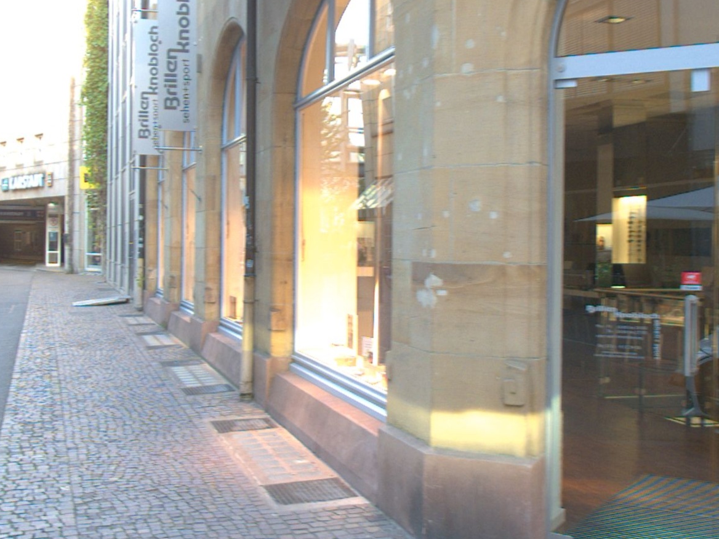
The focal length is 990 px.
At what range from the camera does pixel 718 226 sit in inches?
595

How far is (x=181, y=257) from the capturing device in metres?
16.0

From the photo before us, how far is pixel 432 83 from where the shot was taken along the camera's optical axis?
5.03 m

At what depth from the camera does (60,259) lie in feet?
157

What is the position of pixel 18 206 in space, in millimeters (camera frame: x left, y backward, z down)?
(19071, -54555, -3366)

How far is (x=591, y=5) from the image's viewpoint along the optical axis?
7275mm

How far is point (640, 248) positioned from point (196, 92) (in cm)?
1207

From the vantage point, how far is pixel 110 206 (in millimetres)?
31902

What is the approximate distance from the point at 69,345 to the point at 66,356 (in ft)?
4.39

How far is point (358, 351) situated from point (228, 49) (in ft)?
15.9

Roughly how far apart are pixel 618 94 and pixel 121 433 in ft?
22.7

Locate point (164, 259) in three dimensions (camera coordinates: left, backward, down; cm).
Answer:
(392, -1986, -18)

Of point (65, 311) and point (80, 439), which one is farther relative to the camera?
point (65, 311)

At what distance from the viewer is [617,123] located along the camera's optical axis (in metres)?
17.2

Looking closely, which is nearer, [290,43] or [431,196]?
[431,196]

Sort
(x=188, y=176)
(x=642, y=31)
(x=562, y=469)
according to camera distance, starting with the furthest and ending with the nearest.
(x=188, y=176), (x=642, y=31), (x=562, y=469)

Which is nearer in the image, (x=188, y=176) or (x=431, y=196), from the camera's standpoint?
(x=431, y=196)

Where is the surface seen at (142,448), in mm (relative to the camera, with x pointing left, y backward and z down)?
(1567, -7134, 1235)

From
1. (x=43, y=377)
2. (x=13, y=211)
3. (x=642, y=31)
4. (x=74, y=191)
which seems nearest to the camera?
(x=642, y=31)

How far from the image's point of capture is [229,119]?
39.9ft

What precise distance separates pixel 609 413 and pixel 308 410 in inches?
112

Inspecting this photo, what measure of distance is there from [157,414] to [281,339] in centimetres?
123

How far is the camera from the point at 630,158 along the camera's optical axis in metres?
17.5
